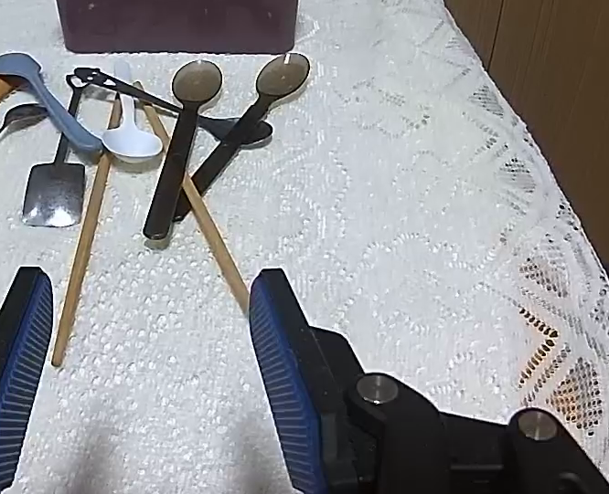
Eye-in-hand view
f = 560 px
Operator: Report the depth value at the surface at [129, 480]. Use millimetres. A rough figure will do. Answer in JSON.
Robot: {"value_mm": 185}
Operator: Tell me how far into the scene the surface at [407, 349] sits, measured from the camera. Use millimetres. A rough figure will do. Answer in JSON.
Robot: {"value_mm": 237}
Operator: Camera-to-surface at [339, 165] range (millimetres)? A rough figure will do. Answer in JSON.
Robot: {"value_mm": 316}
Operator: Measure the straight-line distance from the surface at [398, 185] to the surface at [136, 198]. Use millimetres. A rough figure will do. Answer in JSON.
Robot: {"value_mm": 140}
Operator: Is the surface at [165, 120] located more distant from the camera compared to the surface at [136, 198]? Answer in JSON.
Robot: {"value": true}
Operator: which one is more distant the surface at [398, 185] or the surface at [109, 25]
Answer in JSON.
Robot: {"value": "surface at [109, 25]"}
